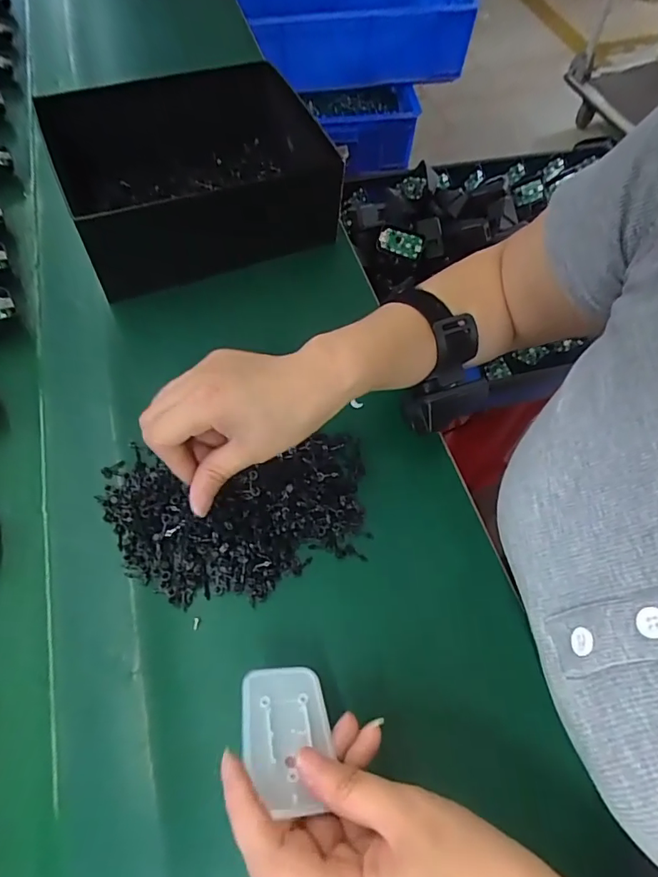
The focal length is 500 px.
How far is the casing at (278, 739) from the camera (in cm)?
25.6
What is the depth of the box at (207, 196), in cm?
47.5
